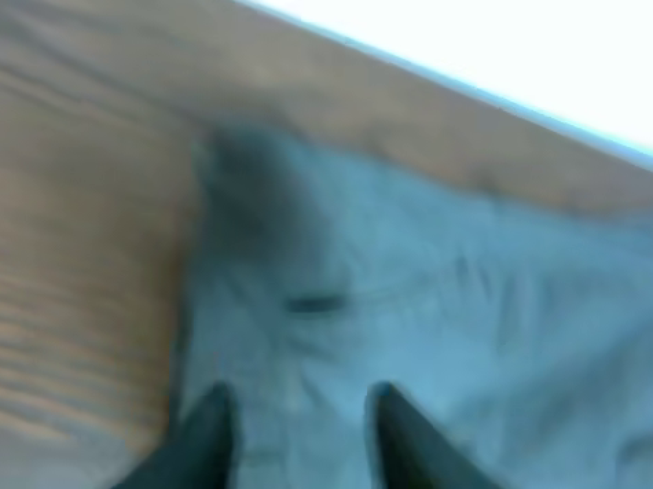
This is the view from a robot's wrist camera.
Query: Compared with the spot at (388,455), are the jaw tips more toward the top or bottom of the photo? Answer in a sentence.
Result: The jaw tips are nearer the top of the photo than the spot at (388,455).
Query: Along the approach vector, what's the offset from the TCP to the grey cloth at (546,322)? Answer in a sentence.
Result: The approach depth from the fingertips to the grey cloth at (546,322) is about 23.4 cm.
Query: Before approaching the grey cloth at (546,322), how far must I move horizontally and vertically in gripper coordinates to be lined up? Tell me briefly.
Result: Shift 20.1 cm right and 14.6 cm down.
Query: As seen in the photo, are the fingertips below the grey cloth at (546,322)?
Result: Yes.
